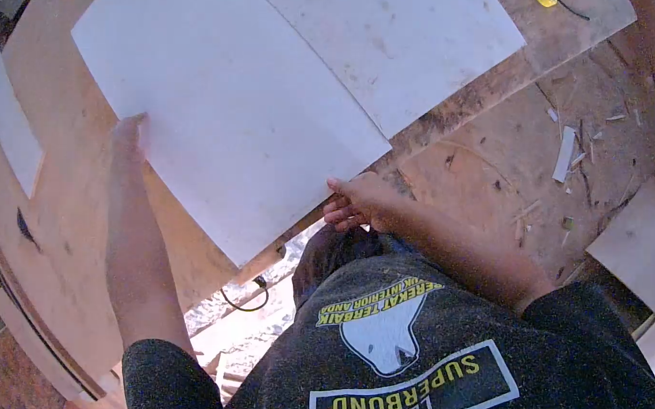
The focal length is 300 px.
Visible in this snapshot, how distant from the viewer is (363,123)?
47.7 centimetres

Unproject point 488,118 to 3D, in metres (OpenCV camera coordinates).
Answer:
(0.779, -0.437, 1.252)

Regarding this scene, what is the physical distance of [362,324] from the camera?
266 mm

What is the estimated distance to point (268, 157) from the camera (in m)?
0.48

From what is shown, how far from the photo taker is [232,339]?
5.190 feet

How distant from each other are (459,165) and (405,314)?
124.3 centimetres

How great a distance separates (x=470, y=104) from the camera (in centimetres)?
47.8

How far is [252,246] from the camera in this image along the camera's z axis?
513mm

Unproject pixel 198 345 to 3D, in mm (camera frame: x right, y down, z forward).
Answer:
(-812, 846, 1548)

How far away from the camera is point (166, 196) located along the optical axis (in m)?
0.54

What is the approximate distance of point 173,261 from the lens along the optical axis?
56.7 centimetres

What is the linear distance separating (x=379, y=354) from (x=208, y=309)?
1.58m

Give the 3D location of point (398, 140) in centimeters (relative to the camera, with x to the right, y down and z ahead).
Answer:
(12.4, -11.5, 50.7)

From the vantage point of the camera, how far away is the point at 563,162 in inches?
49.17
